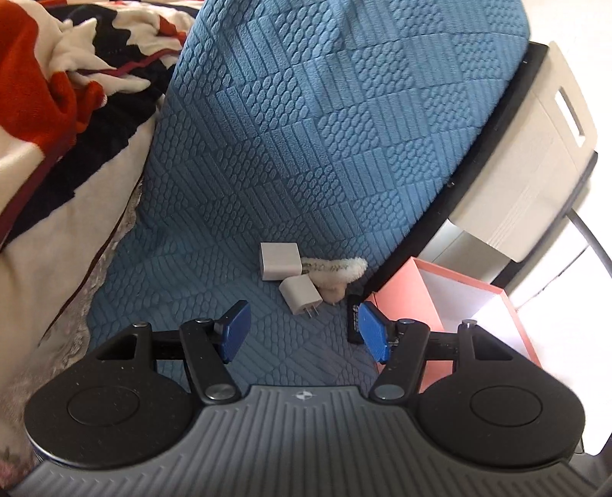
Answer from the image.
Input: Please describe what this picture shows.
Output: The picture shows a two-fingered gripper in front of a blue textured cover on which several small items, including two white blocks, are lying, with a pink open container to the right and a patterned blanket to the left.
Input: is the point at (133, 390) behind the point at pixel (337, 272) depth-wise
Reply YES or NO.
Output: NO
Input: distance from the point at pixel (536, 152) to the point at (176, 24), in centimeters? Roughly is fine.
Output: About 68 cm
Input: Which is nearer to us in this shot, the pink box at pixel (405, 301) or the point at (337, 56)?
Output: The point at (337, 56)
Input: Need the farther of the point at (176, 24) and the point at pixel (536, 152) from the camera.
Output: The point at (176, 24)
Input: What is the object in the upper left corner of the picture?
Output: It is a soft blanket patterned in red, black and cream.
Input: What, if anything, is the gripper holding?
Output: The gripper is not holding anything.
